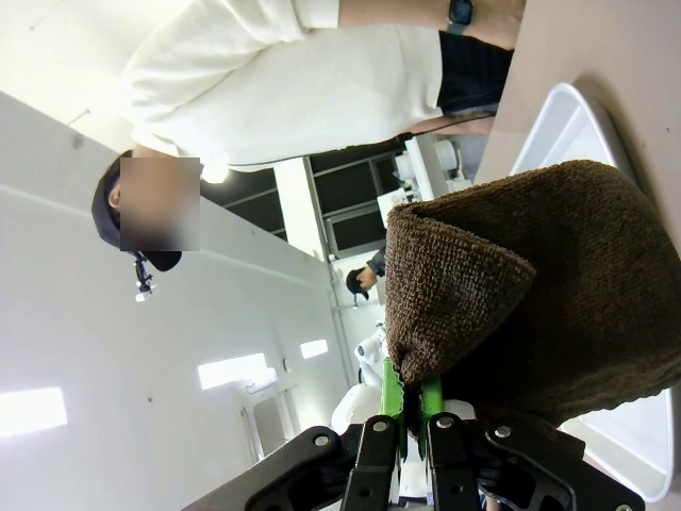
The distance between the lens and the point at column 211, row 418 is 244.8 cm.
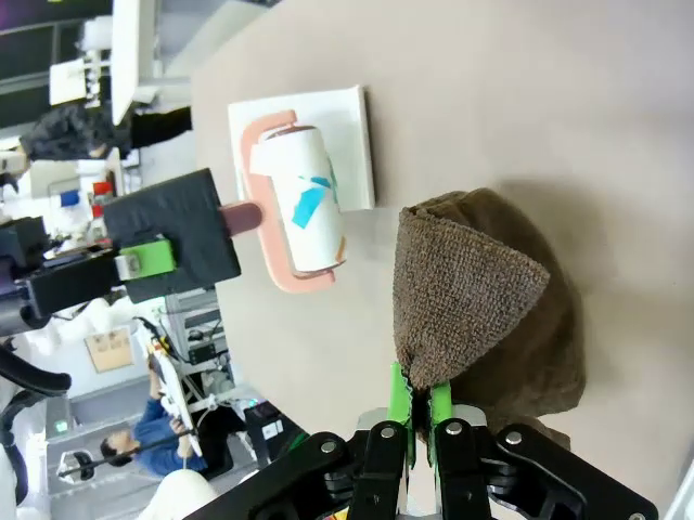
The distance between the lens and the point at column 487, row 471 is 8.8 cm.
